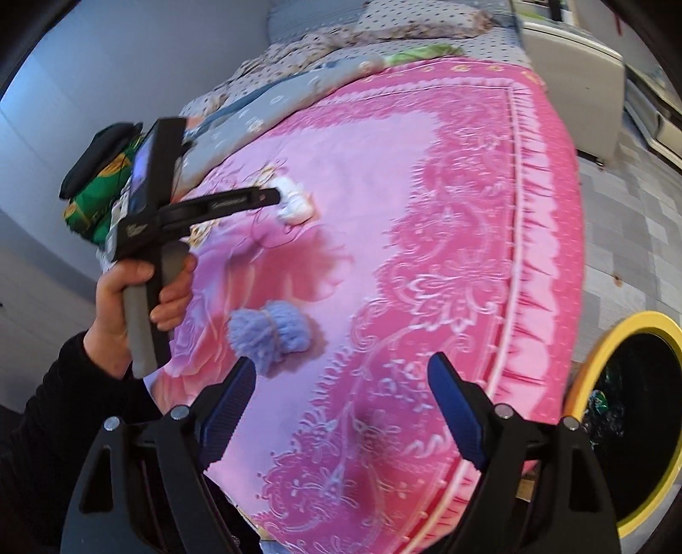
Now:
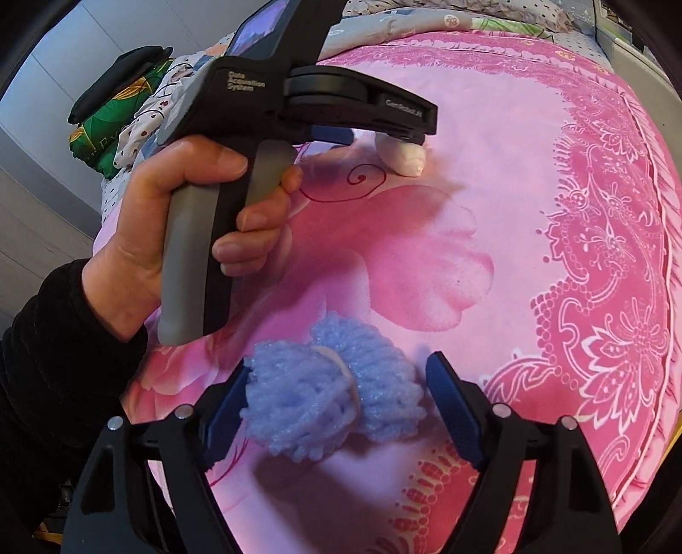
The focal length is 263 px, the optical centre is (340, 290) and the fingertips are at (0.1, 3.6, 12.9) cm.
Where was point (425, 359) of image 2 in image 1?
[318, 313]
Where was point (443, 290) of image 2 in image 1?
[326, 278]
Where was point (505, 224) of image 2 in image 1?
[364, 234]
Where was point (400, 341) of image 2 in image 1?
[304, 308]
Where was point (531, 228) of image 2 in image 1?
[380, 232]
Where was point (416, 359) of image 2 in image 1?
[314, 315]
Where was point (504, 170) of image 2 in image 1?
[375, 198]
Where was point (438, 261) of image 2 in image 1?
[325, 264]
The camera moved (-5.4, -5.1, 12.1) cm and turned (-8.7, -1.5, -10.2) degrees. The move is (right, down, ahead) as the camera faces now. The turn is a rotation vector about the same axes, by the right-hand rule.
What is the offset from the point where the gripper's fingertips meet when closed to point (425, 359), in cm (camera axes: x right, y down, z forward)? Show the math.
Match in image 1: (318, 313)
Lens distortion: small
Without the rotation = (318, 313) rotated by (8.7, 1.5, 10.2) degrees = (325, 270)
Shift in x = 325 - 425 = -100 px
Pixels from centre = 325 - 340 = -15 px
Depth = (focal length · move right - pixels from centre · move ahead) / shift = (263 · (-5.4) - (-15) · 12.1) / (-100) = (-1420.2 - (-181.5)) / (-100) = -1238.7 / (-100) = 12.4 cm
Right of the camera ≈ 4.2 cm
Down from the camera ≈ 3.4 cm
From the fingertips = (right, down, depth) - fingertips = (4.2, 3.4, 12.4) - (0.1, 3.6, 12.9) = (4.1, -0.2, -0.5) cm
Between the fingers? maybe
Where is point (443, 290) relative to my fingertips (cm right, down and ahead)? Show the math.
Match in image 1: (326, 278)
Lens distortion: small
Without the rotation = (326, 278) rotated by (8.7, 1.5, 10.2) degrees = (339, 236)
Shift in x = 339 - 443 = -104 px
Pixels from centre = 339 - 340 = -1 px
Depth = (focal length · move right - pixels from centre · move ahead) / shift = (263 · (-5.4) - (-1) · 12.1) / (-104) = (-1420.2 - (-12.1)) / (-104) = -1408.1 / (-104) = 13.5 cm
Right of the camera ≈ 5.6 cm
Down from the camera ≈ 0.0 cm
From the fingertips = (right, down, depth) - fingertips = (5.6, 0.0, 13.5) - (0.1, 3.6, 12.9) = (5.5, -3.6, 0.6) cm
Between the fingers? no
